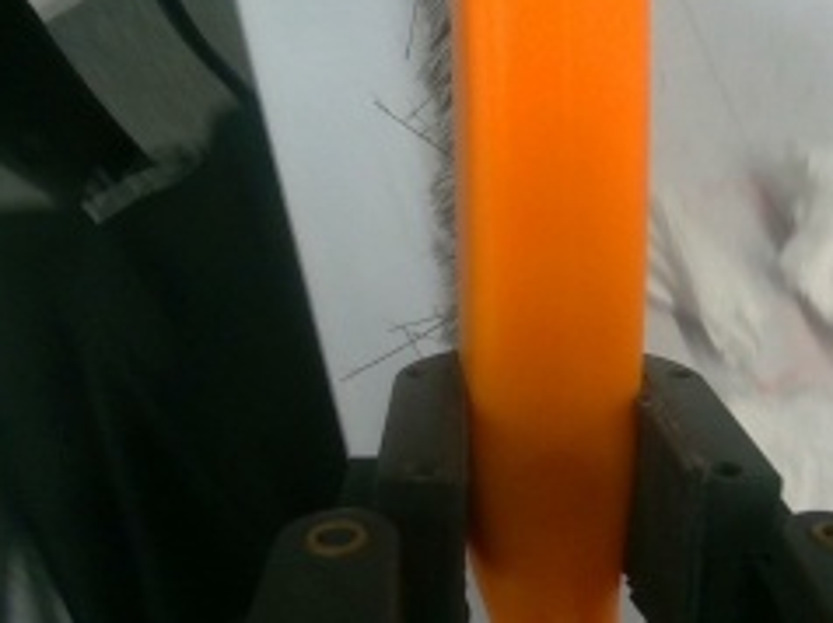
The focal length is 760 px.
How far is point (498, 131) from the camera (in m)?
0.086
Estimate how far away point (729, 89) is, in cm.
16.9
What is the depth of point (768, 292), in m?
0.159
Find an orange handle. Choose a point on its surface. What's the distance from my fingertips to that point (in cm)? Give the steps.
Where the fingertips would meet: at (534, 418), depth ≈ 11.2 cm
Orange handle: at (551, 8), depth ≈ 8.4 cm
Ahead = object depth − fingertip depth = 8.4 − 11.2 = -2.8 cm
Right of the fingertips ≈ 0.0 cm
Down from the fingertips ≈ -4.7 cm
Straight-line distance = √(ahead² + right² + down²) = √((-2.8)² + 0.0² + (-4.7)²) = 5.5 cm
